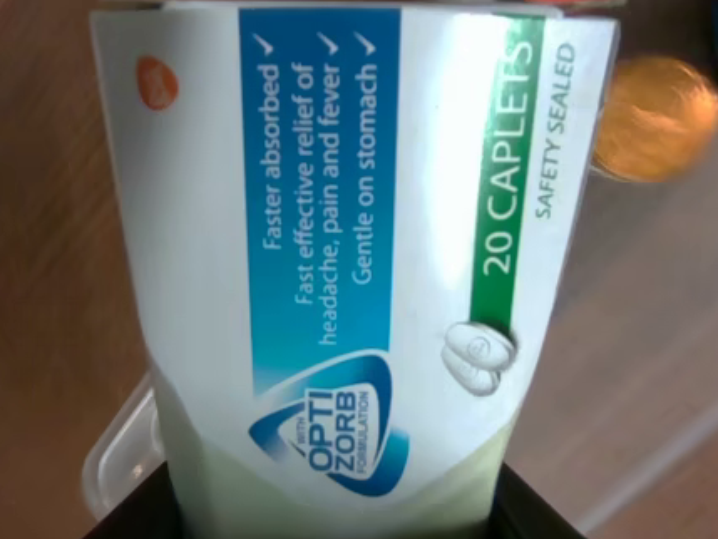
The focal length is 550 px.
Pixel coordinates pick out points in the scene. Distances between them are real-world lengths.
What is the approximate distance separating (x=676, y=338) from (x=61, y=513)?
340 millimetres

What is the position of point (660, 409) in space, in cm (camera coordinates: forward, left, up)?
(25.9, -14.1, -6.6)

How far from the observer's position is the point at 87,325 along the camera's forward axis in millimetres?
277

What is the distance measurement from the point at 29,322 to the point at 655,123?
0.299m

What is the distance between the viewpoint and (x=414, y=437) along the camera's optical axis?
0.208 feet

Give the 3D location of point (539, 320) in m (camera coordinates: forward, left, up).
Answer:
(0.062, -0.020, -0.006)

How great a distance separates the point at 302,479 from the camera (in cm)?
6.4

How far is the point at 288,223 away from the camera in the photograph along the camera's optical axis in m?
0.056

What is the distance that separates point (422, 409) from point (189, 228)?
3.3 centimetres

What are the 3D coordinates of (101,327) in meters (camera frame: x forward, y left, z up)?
(0.276, 0.134, -0.030)

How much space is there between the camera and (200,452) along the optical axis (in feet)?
0.210

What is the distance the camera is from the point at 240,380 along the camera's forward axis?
6.1 cm

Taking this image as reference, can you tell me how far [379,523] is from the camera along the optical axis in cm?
6.6

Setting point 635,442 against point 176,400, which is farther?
point 635,442

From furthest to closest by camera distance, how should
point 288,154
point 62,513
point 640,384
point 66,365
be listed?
1. point 62,513
2. point 66,365
3. point 640,384
4. point 288,154

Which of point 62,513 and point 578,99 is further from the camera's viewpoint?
point 62,513

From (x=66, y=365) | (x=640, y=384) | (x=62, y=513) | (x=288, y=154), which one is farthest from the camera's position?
(x=62, y=513)

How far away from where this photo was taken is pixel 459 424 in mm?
64

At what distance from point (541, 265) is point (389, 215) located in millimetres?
18

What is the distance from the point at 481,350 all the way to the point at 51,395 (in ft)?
0.973

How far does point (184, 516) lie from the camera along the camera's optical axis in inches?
2.83

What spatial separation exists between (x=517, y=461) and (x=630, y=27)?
0.661ft
